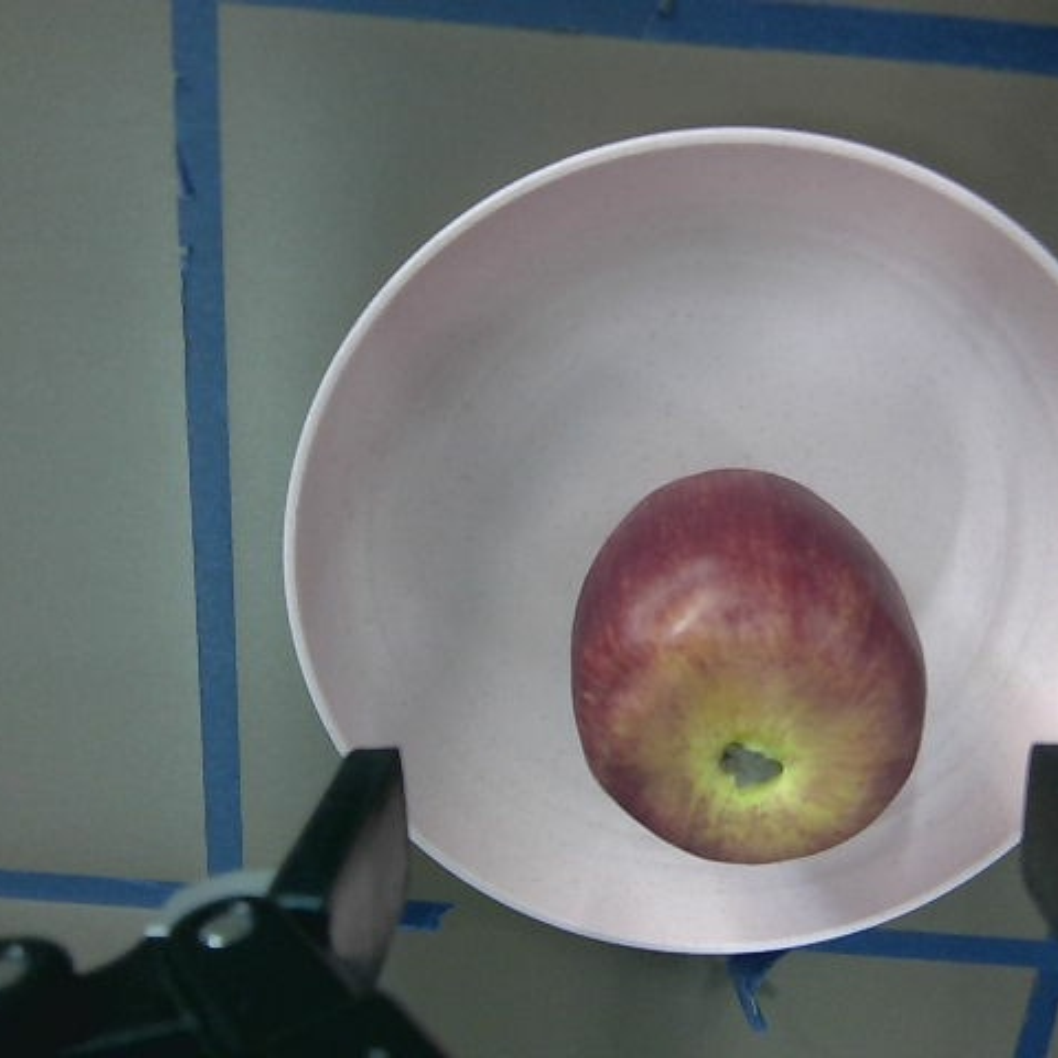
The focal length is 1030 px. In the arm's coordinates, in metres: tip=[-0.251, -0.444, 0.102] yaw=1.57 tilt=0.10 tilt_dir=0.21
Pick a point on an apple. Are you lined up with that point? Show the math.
Apple: pixel (748, 693)
Where the gripper would land: (701, 698)
Offset right in the image ≈ 0.009 m
Offset up in the image ≈ 0.002 m
Image right, in the arm's axes = (cos(yaw), sin(yaw)) = (cos(1.57), sin(1.57)) = (0.001, 1.000)
Image up, in the arm's axes = (-sin(yaw), cos(yaw)) = (-1.000, 0.001)
Move = offset right × image right + offset up × image up = 0.009 × (0.001, 1.000) + 0.002 × (-1.000, 0.001) = (-0.002, 0.009) m
Goal = tip + move = (-0.251, -0.444) + (-0.002, 0.009) = (-0.253, -0.435) m
Distance to move = √((-0.002)² + 0.009²) = 0.009 m
Lined up (within 0.02 m)? 0.009 < 0.02, so yes
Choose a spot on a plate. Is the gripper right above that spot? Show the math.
Plate: pixel (684, 331)
Where the gripper would land: (701, 698)
Offset right in the image ≈ 0.001 m
Offset up in the image ≈ 0.057 m
Image right, in the arm's axes = (cos(yaw), sin(yaw)) = (cos(1.57), sin(1.57)) = (0.001, 1.000)
Image up, in the arm's axes = (-sin(yaw), cos(yaw)) = (-1.000, 0.001)
Move = offset right × image right + offset up × image up = 0.001 × (0.001, 1.000) + 0.057 × (-1.000, 0.001) = (-0.057, 0.001) m
Goal = tip + move = (-0.251, -0.444) + (-0.057, 0.001) = (-0.308, -0.443) m
Distance to move = √((-0.057)² + 0.001²) = 0.057 m
Lined up (within 0.02 m)? 0.057 ≥ 0.02, so no
